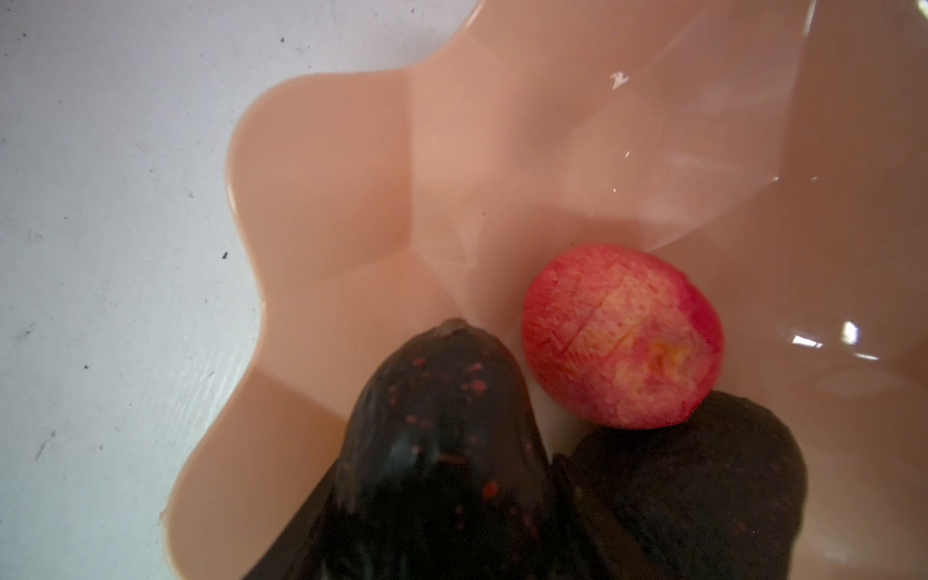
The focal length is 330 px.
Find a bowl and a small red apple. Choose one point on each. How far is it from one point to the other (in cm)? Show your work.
Bowl: pixel (713, 134), depth ≈ 10.2 cm
Small red apple: pixel (623, 337), depth ≈ 8.9 cm
Offset in the image plane ≈ 6.8 cm
Depth offset = 10.2 − 8.9 = 1.3 cm
Distance = √(offset in the image plane² + depth offset²) = √(6.8² + 1.3²) = 6.9 cm
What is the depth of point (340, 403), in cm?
11.3
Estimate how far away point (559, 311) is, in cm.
9.7
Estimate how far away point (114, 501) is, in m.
0.161
